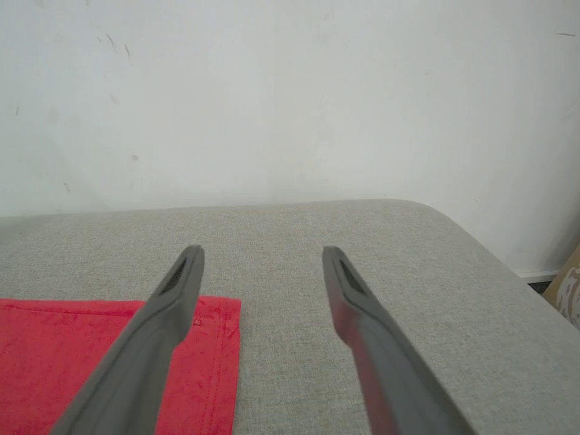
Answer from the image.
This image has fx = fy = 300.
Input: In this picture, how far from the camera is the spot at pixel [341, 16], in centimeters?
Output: about 39.7 cm
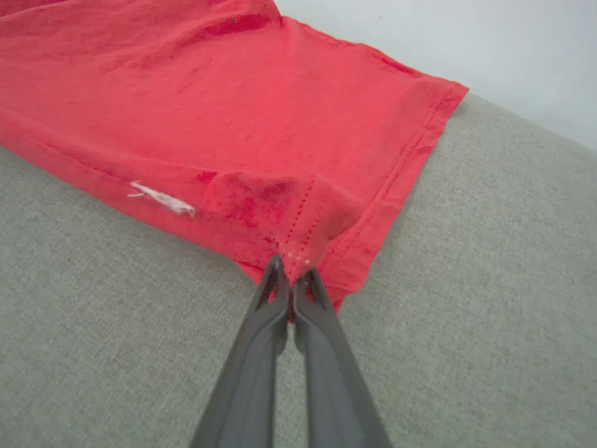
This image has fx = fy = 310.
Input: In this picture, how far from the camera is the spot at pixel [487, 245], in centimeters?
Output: about 18.8 cm
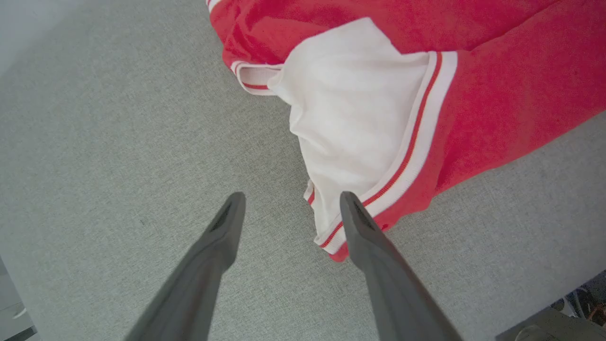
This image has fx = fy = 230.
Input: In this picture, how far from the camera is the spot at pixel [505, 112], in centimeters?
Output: about 16.8 cm
